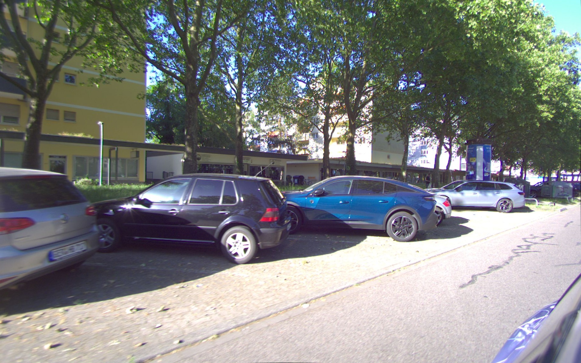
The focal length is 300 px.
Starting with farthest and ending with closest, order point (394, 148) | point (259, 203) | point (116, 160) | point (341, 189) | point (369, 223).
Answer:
1. point (394, 148)
2. point (116, 160)
3. point (341, 189)
4. point (369, 223)
5. point (259, 203)

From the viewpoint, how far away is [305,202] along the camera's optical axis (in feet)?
24.4

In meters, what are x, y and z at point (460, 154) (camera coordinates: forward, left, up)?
(68.78, -39.80, 5.28)

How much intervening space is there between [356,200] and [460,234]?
3.21m

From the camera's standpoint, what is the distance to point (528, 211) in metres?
14.3

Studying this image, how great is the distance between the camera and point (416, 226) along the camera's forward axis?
715 centimetres

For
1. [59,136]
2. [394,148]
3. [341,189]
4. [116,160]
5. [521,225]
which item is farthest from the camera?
[394,148]

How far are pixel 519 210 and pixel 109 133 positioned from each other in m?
28.4

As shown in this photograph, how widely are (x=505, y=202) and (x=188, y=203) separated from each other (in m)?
15.2

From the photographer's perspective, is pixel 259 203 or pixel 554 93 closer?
pixel 259 203

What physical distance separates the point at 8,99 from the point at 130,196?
22928 millimetres

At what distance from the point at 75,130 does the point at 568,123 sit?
41.9 meters

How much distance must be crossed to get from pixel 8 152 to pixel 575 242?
1175 inches

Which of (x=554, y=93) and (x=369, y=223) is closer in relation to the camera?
(x=369, y=223)

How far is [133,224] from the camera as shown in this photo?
526 cm

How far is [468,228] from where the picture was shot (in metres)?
9.03

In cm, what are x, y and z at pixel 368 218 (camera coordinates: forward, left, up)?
(726, -197, -94)

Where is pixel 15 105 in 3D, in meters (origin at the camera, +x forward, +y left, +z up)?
(21.05, 19.02, 4.89)

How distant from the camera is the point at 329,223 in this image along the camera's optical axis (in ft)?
24.0

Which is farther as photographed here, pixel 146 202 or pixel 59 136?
pixel 59 136

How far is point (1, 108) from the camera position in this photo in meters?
20.6

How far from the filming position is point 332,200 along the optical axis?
7369 millimetres

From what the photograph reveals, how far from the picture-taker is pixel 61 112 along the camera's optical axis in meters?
22.7
